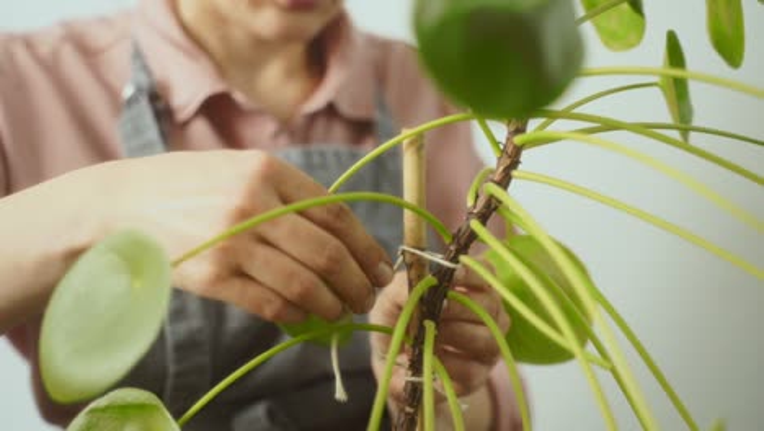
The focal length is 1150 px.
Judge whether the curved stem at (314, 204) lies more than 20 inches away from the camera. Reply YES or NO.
YES
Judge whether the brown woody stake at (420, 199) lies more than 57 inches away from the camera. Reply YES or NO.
NO
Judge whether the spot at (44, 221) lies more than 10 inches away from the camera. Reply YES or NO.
YES
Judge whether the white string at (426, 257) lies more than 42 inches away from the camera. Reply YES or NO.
NO
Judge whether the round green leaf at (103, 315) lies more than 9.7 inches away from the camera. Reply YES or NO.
YES
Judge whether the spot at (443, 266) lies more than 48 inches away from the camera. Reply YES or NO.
NO
